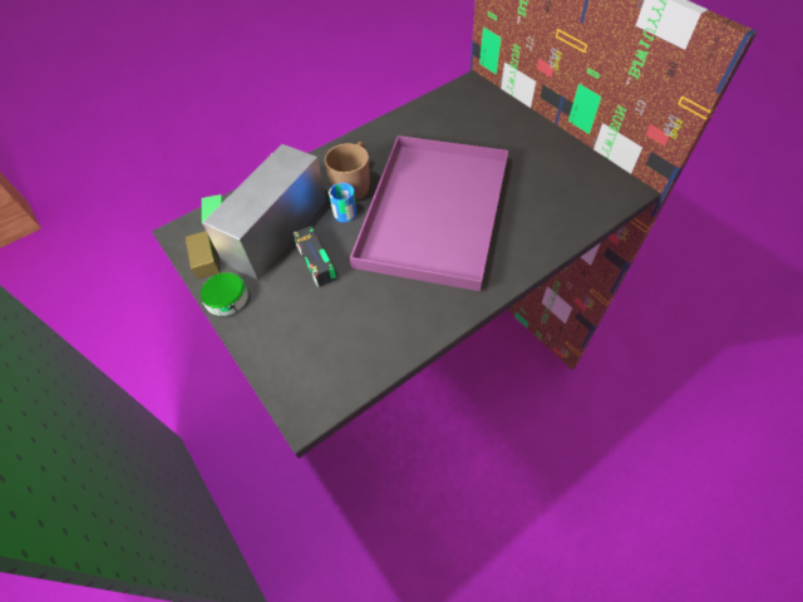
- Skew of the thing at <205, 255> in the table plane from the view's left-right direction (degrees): 70
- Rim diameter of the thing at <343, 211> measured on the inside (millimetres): 48
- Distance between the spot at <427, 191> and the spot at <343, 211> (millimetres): 203
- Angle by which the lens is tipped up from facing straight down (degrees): 34
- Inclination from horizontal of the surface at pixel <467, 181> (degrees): 0
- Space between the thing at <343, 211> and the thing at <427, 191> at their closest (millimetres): 33
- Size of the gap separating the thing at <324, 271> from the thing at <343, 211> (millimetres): 69
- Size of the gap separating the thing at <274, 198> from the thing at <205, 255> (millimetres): 12
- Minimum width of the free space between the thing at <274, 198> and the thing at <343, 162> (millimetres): 18
